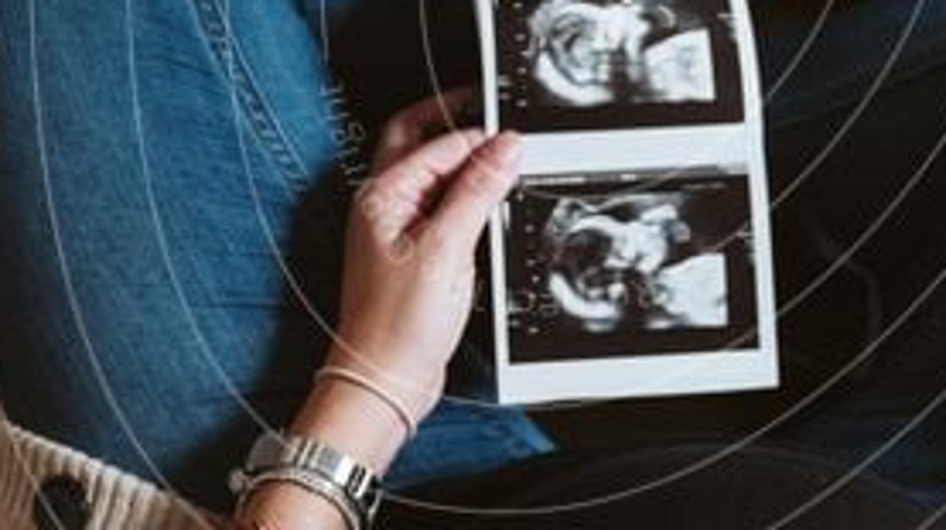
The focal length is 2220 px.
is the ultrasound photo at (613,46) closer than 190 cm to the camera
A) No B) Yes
B) Yes
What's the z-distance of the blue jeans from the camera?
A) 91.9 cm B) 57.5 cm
A) 91.9 cm
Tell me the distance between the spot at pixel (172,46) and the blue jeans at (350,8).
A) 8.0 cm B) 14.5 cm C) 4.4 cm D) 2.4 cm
A) 8.0 cm
